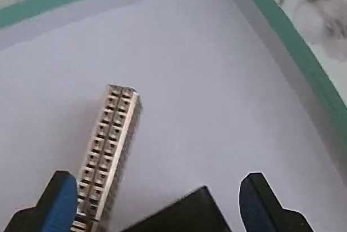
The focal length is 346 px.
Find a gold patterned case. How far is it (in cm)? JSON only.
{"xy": [105, 167], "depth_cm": 14.8}
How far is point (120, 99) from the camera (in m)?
0.16
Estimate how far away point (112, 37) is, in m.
0.21
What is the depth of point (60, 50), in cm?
20.5
